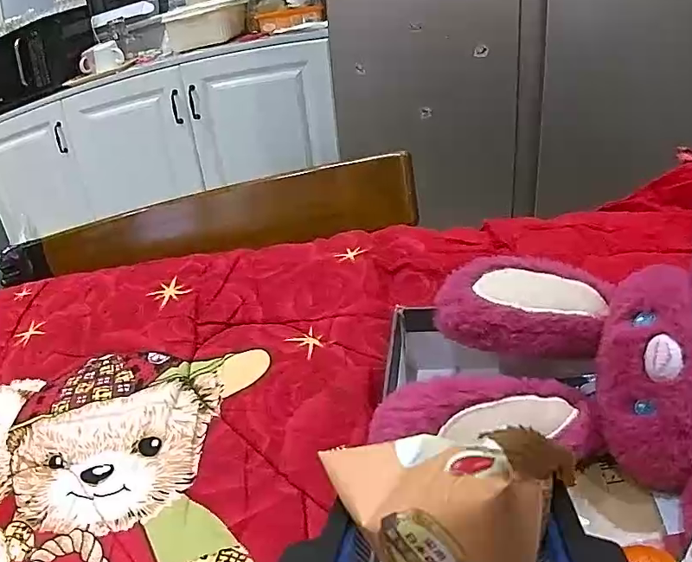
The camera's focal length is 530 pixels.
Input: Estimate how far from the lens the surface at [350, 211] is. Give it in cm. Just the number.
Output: 49.1
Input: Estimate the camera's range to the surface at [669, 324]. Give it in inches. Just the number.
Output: 6.7
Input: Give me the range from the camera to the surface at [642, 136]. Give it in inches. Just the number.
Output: 41.0
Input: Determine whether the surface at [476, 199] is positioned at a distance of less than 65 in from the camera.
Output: yes
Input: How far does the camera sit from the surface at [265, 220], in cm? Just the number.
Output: 50.8
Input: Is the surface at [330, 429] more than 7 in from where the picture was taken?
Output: yes
